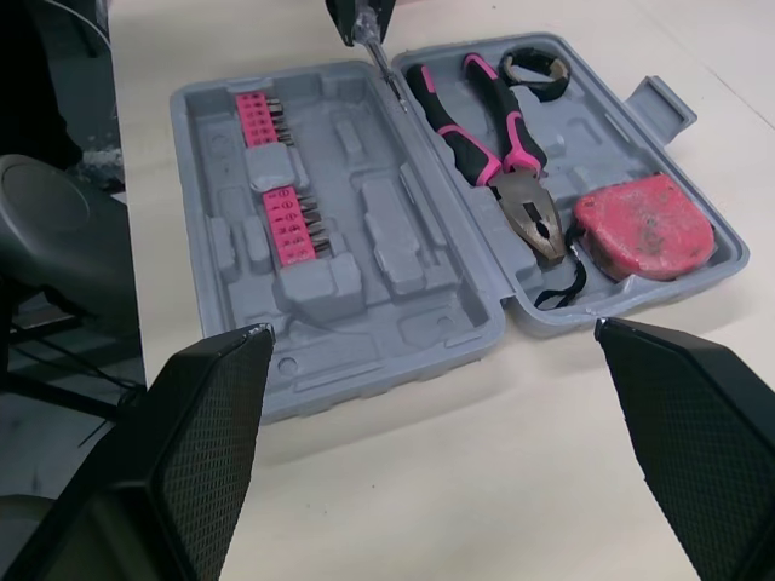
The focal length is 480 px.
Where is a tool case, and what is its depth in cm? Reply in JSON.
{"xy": [424, 265], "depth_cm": 22.0}
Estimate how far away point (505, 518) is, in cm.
17.9
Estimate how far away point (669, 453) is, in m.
0.08
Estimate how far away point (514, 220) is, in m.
0.23
